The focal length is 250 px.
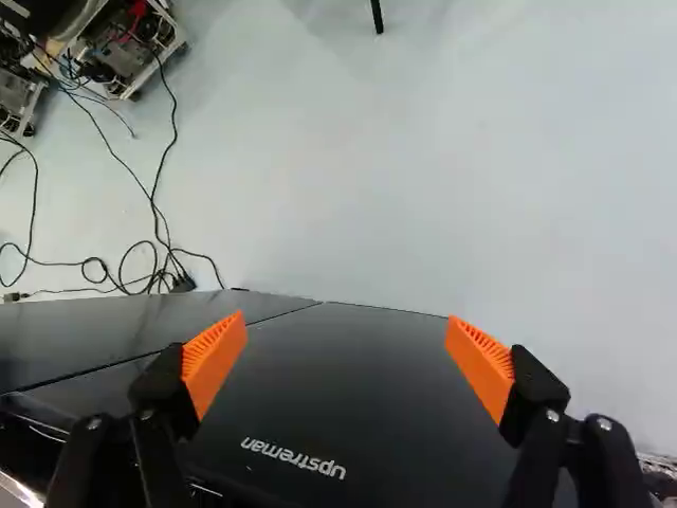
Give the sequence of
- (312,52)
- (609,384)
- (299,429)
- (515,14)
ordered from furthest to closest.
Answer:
(312,52)
(515,14)
(609,384)
(299,429)

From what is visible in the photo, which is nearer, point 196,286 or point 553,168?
point 553,168

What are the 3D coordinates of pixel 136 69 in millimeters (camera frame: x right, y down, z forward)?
(-956, -881, 1107)

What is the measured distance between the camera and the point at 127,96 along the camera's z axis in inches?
45.22

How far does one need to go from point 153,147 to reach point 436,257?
54.01 inches

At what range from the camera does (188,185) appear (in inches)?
44.24

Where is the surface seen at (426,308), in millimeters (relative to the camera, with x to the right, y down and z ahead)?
(263, 149, 849)

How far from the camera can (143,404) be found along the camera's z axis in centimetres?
10.0

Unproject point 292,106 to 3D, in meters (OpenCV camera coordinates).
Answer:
(-0.227, -0.639, 1.019)

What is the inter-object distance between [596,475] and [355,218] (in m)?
0.88

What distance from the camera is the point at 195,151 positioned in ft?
3.69

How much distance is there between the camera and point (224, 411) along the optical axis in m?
0.19

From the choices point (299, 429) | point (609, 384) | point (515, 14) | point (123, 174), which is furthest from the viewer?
point (123, 174)

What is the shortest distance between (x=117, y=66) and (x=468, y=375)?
168.7 cm

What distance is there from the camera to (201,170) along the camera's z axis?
111.1cm

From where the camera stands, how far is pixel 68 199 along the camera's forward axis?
1317mm

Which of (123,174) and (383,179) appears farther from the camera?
(123,174)

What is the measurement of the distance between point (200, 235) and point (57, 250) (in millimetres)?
954

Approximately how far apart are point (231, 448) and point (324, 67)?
122.9 cm

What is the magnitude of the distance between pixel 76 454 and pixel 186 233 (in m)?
1.21

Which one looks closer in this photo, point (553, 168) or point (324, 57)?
point (553, 168)

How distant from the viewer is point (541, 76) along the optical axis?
0.80 metres

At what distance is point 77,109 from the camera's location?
1.33 metres
